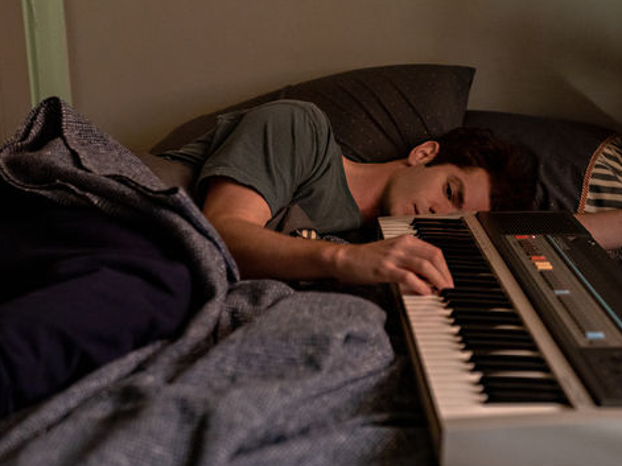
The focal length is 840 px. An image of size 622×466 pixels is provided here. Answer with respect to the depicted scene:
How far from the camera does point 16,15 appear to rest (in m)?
2.50

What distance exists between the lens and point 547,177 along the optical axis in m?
2.00

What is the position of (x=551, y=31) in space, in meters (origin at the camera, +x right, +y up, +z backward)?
(0.66, 0.55, -2.31)

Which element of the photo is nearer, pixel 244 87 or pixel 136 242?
pixel 136 242

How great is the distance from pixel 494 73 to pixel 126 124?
3.72 feet

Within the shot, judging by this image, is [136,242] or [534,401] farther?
[136,242]

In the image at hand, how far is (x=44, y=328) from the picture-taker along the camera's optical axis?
98 centimetres

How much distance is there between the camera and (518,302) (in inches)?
46.5

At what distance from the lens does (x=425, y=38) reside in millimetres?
2389

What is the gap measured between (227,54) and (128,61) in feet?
1.04

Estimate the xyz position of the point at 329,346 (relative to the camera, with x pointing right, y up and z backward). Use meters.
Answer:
(0.02, -0.14, -1.04)

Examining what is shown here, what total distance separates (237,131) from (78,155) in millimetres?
385

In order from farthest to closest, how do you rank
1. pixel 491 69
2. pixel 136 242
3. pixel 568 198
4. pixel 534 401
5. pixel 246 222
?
pixel 491 69
pixel 568 198
pixel 246 222
pixel 136 242
pixel 534 401

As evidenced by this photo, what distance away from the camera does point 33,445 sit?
0.87 metres

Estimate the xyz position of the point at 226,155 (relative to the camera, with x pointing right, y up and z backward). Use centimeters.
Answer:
(-16, 15, -157)

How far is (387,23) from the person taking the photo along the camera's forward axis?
240cm

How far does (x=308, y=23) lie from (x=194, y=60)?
1.20ft

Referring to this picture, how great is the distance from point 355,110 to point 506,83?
532 millimetres

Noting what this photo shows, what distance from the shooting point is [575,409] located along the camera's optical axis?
900mm

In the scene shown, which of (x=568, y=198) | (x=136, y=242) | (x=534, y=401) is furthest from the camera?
(x=568, y=198)

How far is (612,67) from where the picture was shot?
230 cm

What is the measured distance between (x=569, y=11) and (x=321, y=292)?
4.55 ft

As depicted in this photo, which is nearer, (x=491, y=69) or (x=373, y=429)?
(x=373, y=429)
